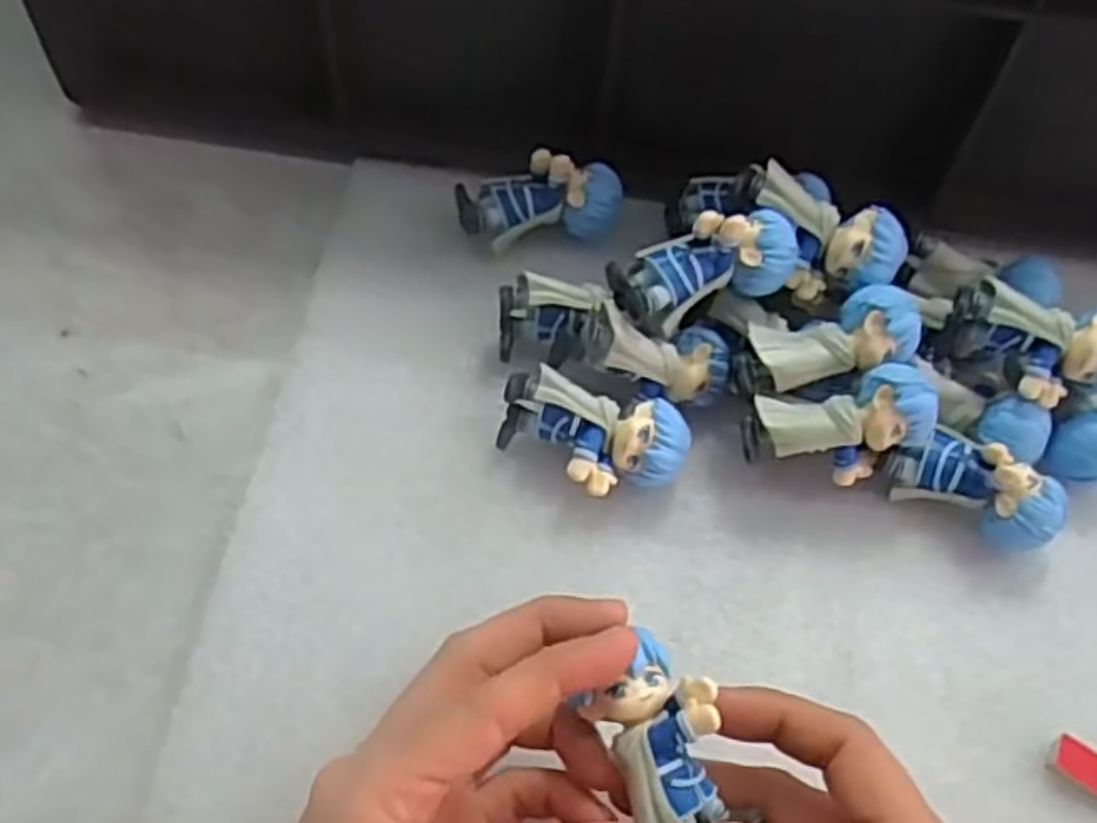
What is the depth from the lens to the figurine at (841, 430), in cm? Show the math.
Edges: (745, 452), (939, 404)
Real size across the line of sight ≈ 6.7 cm
Apparent size = √((939 − 745)² + (452 − 404)²) = 200 px
Focal length ≈ 980 px
Depth = focal length × real size / apparent size = 980 × 6.7 / 200 = 32.8 cm
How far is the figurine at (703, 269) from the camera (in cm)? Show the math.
Edges: (615, 301), (794, 229)
Real size across the line of sight ≈ 6.4 cm
Apparent size = √((794 − 615)² + (301 − 229)²) = 193 px
Depth = focal length × real size / apparent size = 980 × 6.4 / 193 = 32.5 cm
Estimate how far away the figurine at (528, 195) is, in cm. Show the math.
Edges: (456, 210), (622, 184)
Real size across the line of sight ≈ 6.5 cm
Apparent size = √((622 − 456)² + (210 − 184)²) = 168 px
Depth = focal length × real size / apparent size = 980 × 6.5 / 168 = 37.9 cm
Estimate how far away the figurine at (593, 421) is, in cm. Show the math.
Edges: (504, 398), (688, 451)
Real size across the line of sight ≈ 6.5 cm
Apparent size = √((688 − 504)² + (451 − 398)²) = 191 px
Depth = focal length × real size / apparent size = 980 × 6.5 / 191 = 33.4 cm
